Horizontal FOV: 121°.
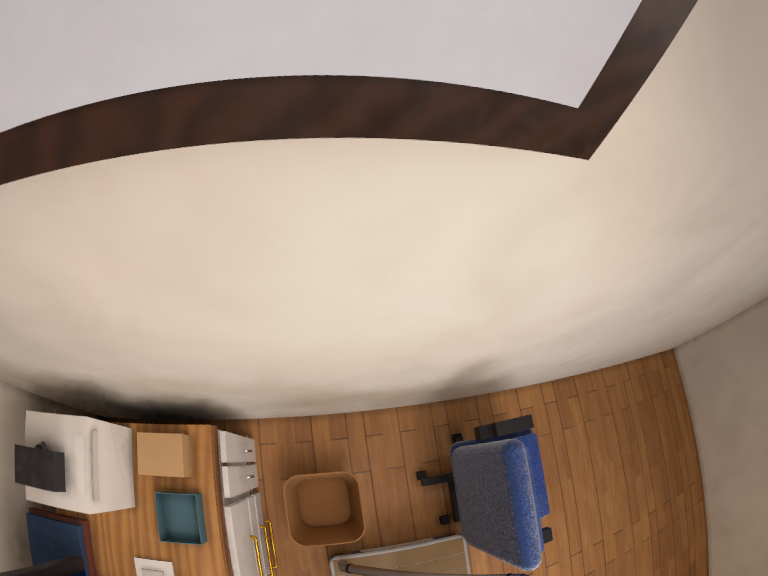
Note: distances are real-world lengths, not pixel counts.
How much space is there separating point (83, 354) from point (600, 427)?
2843 millimetres

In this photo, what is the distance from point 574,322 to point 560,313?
15.6cm

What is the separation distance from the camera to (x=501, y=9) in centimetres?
13.1

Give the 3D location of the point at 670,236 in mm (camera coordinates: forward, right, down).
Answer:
(541, 547, -98)

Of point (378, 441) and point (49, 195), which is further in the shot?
point (378, 441)

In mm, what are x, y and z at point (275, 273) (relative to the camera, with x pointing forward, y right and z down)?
(483, -148, -20)

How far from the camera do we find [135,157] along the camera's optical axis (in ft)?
0.85

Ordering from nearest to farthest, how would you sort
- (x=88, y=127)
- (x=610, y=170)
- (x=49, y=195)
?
(x=88, y=127)
(x=49, y=195)
(x=610, y=170)

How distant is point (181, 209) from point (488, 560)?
7.587 ft

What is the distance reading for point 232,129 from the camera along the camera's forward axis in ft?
0.61

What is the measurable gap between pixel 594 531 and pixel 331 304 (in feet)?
8.28

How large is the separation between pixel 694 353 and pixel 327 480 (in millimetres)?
3085

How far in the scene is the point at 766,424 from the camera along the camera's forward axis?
150.1 cm

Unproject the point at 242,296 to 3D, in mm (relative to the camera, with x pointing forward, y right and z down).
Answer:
(529, -217, 13)

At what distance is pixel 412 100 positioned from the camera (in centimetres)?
18.9

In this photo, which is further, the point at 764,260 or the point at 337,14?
the point at 764,260

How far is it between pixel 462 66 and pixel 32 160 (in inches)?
11.00

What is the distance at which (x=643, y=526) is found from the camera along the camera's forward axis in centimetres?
181.8

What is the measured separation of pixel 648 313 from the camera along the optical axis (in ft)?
3.50

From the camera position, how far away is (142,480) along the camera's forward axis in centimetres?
98.3

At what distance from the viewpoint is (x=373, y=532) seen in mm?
1690

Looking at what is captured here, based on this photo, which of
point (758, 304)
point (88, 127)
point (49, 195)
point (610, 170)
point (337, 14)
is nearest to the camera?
point (337, 14)
